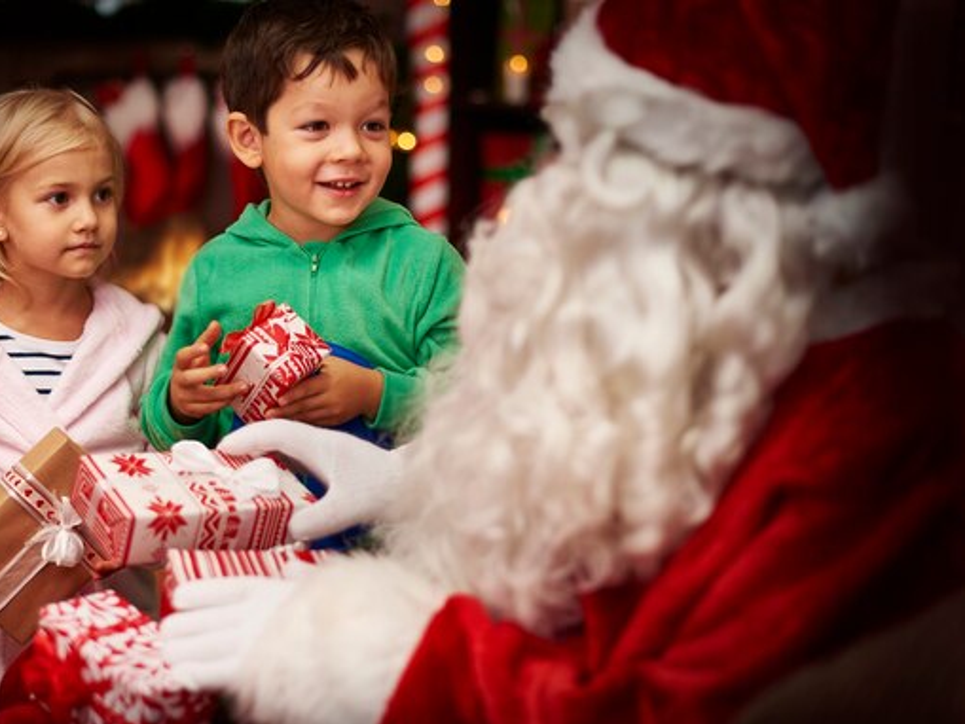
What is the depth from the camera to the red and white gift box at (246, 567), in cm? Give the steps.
Edges: (157, 615), (335, 552)
Physical size across the line of sight ≈ 15.8 cm
Apparent size = √((335 - 157)² + (615 - 552)²) = 189 px
Focal length ≈ 1280 px
Distance = focal length × physical size / apparent size = 1280 × 15.8 / 189 = 107.0 cm
